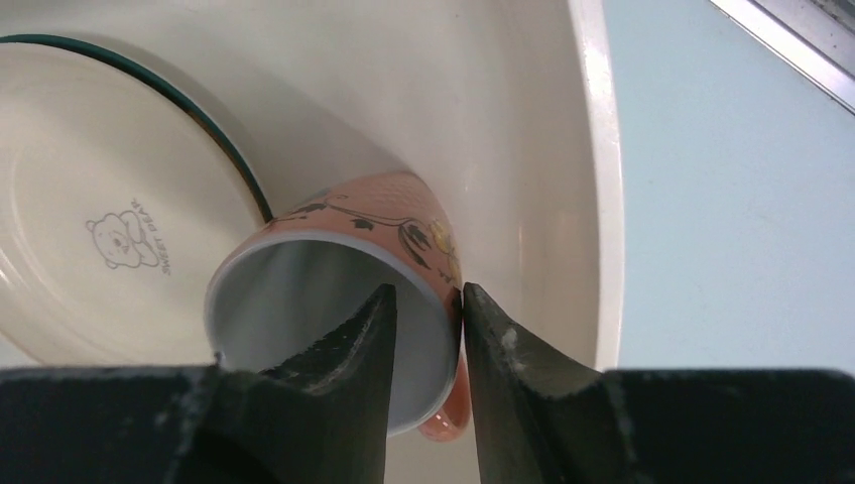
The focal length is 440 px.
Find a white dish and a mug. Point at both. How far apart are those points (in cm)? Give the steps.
White dish: pixel (129, 211), depth ≈ 24.4 cm
Mug: pixel (363, 237), depth ≈ 12.0 cm
Difference in the image plane ≈ 15.3 cm
Depth difference = 24.4 - 12.0 = 12.4 cm
Distance = sqrt(difference in the image plane^2 + depth difference^2) = sqrt(15.3^2 + 12.4^2) = 19.7 cm
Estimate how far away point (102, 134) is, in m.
0.223
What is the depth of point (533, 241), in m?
0.212
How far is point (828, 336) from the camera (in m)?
0.224
